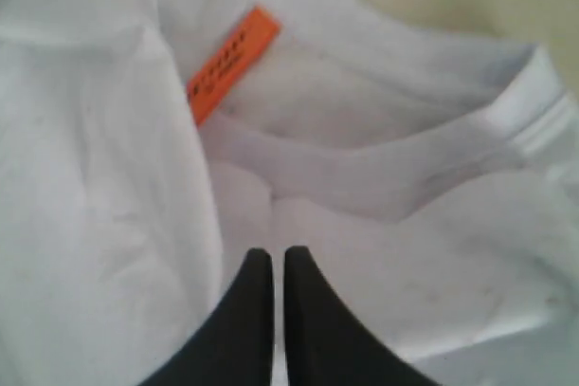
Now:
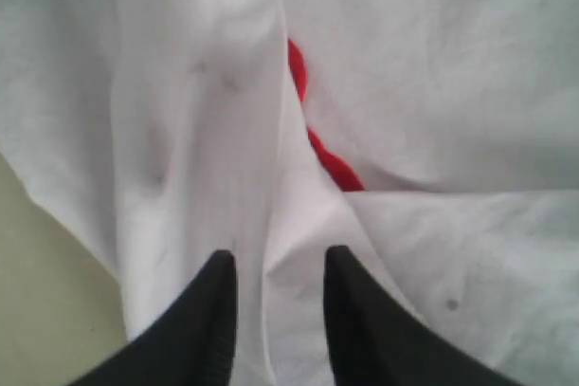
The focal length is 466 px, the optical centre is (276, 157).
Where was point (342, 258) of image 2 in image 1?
on the gripper
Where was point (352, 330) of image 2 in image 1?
on the gripper
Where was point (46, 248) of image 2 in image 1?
out of view
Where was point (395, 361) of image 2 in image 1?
on the gripper
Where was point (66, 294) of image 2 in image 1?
out of view
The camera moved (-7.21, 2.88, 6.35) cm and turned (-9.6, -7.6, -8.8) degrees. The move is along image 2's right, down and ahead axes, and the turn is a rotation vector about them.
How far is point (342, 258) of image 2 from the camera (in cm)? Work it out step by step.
Same point in image 1: it moves with the camera, so can't triangulate
Depth by eye ≈ 10.8 cm
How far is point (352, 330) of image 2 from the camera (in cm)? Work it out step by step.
Same point in image 1: it moves with the camera, so can't triangulate
Depth by eye ≈ 8.1 cm
